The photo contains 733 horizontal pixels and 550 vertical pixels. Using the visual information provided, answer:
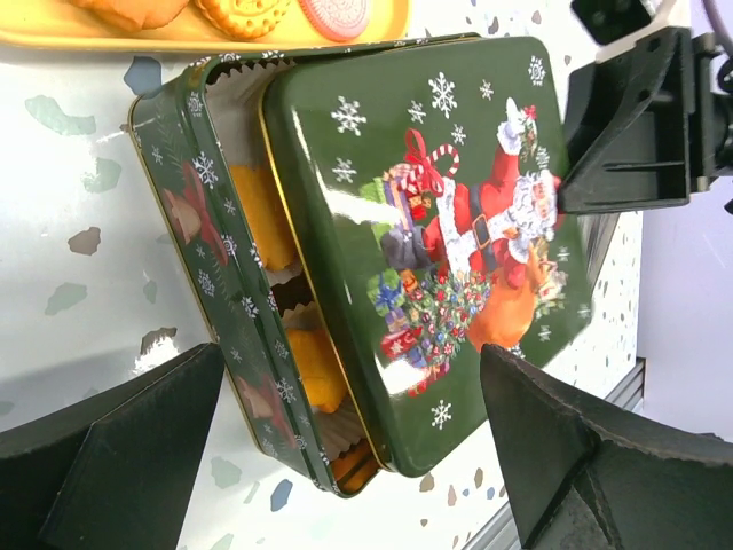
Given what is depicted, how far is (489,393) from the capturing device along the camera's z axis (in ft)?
0.453

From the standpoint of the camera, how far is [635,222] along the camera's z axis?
688mm

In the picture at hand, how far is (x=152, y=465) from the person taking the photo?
0.100 metres

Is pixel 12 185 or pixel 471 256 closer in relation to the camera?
pixel 12 185

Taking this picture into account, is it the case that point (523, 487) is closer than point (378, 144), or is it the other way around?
point (523, 487)

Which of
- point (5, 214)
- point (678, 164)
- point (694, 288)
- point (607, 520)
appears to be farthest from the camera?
point (694, 288)

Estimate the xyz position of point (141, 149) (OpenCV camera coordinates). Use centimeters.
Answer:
(-8.3, -4.6, 15.7)

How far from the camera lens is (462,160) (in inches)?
7.58

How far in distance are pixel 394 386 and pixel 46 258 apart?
4.97 inches

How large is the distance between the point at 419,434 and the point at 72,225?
0.146 metres

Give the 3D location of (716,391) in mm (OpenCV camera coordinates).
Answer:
(554, 182, 714)

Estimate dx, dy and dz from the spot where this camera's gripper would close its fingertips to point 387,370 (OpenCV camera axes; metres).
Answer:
(0.013, 0.010, 0.018)

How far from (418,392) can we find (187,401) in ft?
0.292

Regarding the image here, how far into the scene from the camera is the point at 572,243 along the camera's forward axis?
0.810ft

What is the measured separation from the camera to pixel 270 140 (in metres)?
0.145

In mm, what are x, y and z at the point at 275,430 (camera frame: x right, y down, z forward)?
(-37, 58, 169)

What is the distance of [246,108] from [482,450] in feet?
1.096

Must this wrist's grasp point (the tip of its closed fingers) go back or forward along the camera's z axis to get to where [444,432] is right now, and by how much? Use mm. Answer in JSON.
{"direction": "forward", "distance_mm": 36}

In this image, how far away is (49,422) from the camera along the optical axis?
83mm

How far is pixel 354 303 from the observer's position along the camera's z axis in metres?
0.157

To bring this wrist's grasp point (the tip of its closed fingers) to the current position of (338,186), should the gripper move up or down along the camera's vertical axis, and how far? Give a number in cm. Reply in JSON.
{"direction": "up", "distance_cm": 5.6}

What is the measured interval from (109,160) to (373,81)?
0.097 metres

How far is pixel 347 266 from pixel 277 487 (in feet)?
0.432

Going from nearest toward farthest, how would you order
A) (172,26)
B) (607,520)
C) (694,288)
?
1. (607,520)
2. (172,26)
3. (694,288)

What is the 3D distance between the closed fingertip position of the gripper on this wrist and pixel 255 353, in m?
0.032

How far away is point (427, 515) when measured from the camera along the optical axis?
321mm

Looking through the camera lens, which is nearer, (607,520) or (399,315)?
(607,520)
